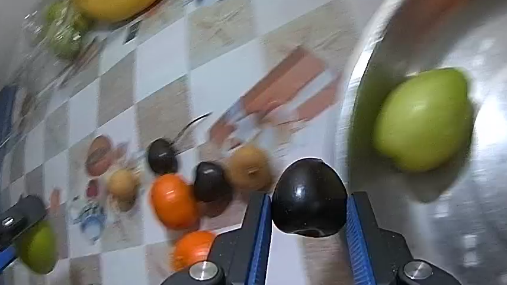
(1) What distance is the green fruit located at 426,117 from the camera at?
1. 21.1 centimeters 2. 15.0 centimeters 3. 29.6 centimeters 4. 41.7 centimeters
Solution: 2
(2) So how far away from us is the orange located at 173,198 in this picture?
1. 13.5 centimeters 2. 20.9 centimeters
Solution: 2
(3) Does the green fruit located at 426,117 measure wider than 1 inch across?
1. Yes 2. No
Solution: 1
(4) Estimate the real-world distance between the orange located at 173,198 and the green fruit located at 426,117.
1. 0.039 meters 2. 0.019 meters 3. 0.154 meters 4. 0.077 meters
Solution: 3
